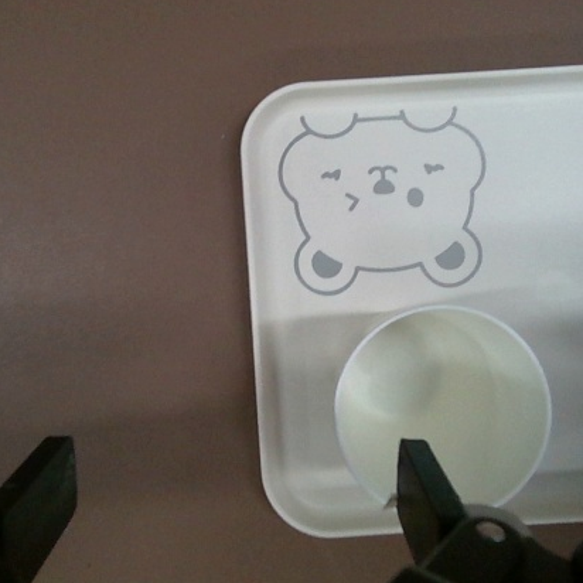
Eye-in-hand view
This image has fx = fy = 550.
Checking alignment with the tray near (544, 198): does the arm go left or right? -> Right.
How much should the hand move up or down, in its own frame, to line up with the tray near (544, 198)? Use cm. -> It's 8.3 cm up.
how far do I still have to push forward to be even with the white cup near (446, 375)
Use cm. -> Roughly 10.9 cm.
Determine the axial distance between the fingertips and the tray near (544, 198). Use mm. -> I'd say 117 mm.
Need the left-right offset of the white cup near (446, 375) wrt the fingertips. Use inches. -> Maybe 3.9 in right.
